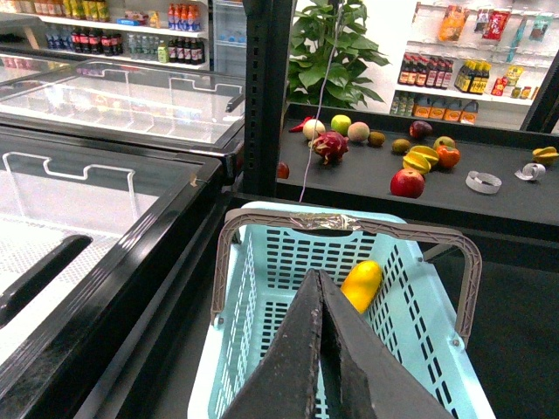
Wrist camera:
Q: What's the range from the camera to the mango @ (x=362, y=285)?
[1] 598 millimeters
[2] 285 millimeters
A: [1] 598 millimeters
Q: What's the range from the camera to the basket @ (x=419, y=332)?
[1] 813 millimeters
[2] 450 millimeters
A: [2] 450 millimeters
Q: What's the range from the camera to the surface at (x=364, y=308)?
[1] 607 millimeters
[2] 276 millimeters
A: [1] 607 millimeters
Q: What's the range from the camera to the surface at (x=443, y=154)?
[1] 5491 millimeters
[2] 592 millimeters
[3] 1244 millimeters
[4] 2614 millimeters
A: [3] 1244 millimeters
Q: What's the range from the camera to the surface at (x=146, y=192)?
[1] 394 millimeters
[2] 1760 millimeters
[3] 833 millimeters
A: [3] 833 millimeters
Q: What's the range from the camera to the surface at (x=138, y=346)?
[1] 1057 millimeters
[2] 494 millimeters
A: [2] 494 millimeters
